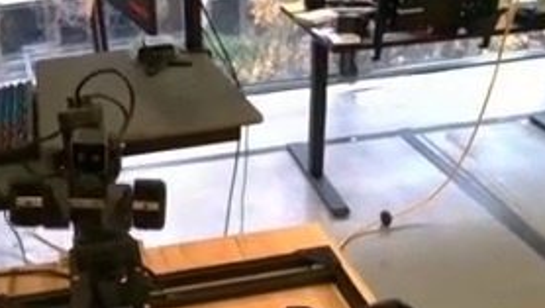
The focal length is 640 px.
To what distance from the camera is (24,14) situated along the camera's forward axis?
344.5 centimetres

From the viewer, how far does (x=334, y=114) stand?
406.3 cm

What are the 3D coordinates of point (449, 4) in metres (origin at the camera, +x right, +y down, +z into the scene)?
(0.658, -0.561, 2.690)

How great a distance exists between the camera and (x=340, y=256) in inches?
43.64

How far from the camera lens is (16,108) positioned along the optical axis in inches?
61.37

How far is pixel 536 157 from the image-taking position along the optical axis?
3.497 m

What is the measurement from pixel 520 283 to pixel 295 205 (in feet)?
3.281

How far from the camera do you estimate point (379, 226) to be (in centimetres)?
289.2

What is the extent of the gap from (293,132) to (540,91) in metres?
1.624

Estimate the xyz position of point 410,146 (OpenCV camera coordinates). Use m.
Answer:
(0.720, -0.030, 3.652)

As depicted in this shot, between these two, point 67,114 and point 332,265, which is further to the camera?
point 332,265

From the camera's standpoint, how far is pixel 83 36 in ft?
11.810

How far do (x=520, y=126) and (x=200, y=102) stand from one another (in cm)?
281.1

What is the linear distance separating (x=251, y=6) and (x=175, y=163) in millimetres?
1319

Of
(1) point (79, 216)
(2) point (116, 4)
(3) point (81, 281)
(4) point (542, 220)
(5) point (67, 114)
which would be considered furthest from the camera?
(4) point (542, 220)

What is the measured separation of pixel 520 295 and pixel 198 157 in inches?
67.82

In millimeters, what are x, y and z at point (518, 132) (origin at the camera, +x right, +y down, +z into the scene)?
(1301, -100, 3780)

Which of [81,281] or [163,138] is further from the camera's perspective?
[163,138]

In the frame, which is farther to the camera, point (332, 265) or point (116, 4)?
point (116, 4)

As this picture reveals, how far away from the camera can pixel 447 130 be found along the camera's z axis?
3.829 meters

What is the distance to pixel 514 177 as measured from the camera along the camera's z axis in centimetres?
330.1

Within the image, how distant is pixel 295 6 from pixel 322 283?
2353 mm

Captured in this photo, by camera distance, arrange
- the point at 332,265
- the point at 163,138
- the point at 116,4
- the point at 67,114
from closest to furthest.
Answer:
the point at 67,114, the point at 332,265, the point at 163,138, the point at 116,4
